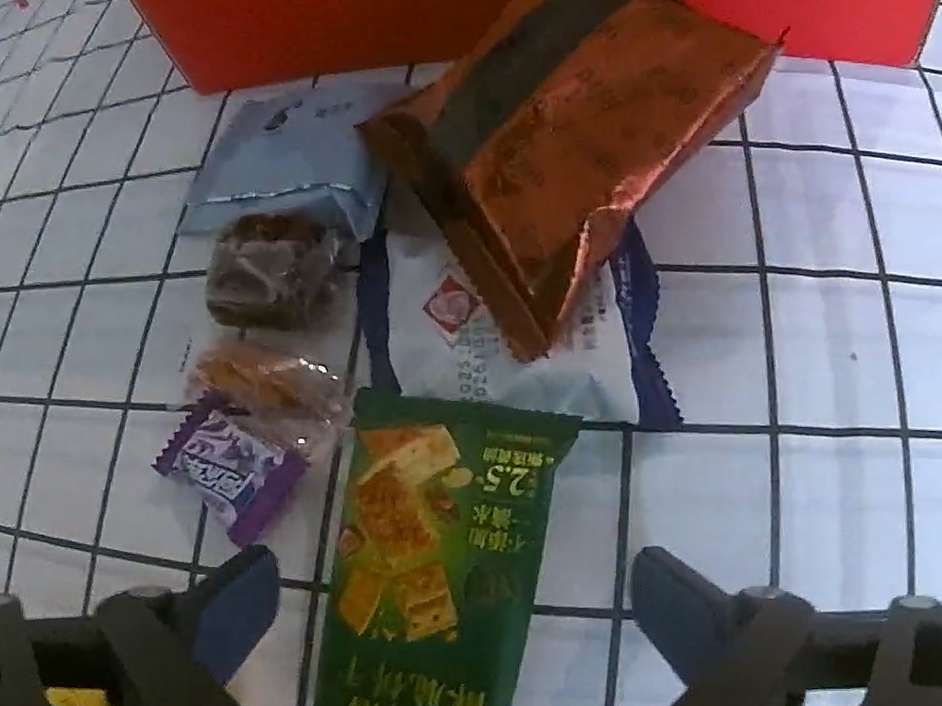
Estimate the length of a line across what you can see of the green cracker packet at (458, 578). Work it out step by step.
Actual size ~ 4.7 cm
Edges: (334, 560), (536, 590)
Size in pixels = sqrt((536 - 334)**2 + (590 - 560)**2) = 204 px
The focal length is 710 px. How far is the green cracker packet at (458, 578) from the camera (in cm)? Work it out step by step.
Distance = focal length * actual size / size in pixels = 710 * 4.7 / 204 = 16.4 cm
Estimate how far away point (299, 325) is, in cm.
19.3
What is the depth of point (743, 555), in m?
0.159
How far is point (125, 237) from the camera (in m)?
0.236
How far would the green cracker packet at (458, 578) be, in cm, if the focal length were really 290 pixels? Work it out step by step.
Distance = focal length * actual size / size in pixels = 290 * 4.7 / 204 = 6.7 cm
